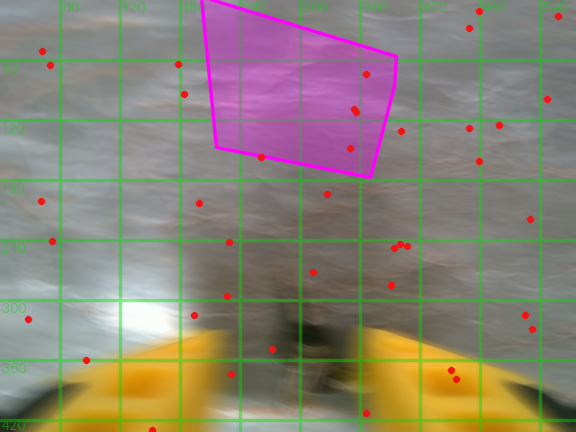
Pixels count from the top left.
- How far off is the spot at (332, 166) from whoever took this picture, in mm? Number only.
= 89
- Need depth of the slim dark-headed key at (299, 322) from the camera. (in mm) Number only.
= 93
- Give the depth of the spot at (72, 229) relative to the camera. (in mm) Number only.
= 97
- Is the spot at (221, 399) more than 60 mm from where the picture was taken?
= Yes
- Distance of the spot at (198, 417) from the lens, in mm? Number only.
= 73
